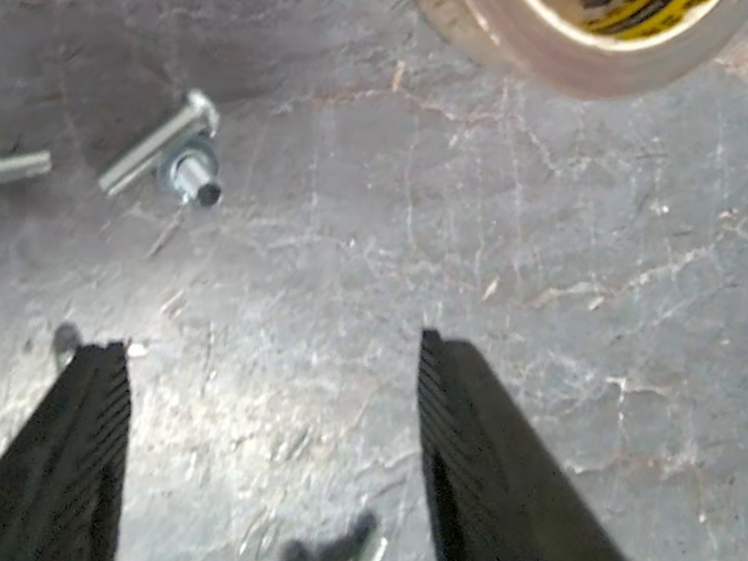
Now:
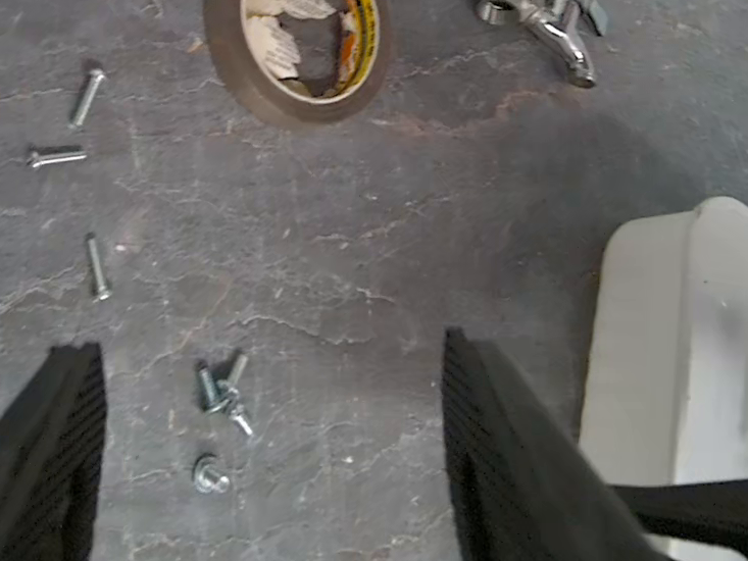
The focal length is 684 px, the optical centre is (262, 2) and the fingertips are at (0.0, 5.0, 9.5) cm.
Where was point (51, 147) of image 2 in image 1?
out of view
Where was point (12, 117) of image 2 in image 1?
out of view
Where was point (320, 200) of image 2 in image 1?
[565, 221]
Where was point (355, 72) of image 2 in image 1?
out of view
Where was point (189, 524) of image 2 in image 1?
out of view
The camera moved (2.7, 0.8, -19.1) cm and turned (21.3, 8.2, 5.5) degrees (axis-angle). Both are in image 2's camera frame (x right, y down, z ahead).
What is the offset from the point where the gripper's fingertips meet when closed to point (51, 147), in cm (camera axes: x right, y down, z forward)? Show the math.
In image 1: out of view, so can't triangulate
Depth ~ 27.9 cm
Right of the camera ~ -8.6 cm
Down from the camera ~ 5.6 cm
Offset = (right, down, depth) - fingertips = (-8.6, 5.6, 27.9) - (0.0, 5.0, 9.5) = (-8.6, 0.6, 18.4) cm
Is that point where the fingertips would close? no
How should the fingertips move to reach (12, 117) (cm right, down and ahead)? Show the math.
In image 1: out of view, so can't triangulate
Depth ~ 27.5 cm
Right of the camera ~ -10.0 cm
Down from the camera ~ 4.4 cm
Offset = (right, down, depth) - fingertips = (-10.0, 4.4, 27.5) - (0.0, 5.0, 9.5) = (-10.0, -0.6, 18.0) cm
Is that point where the fingertips would close? no
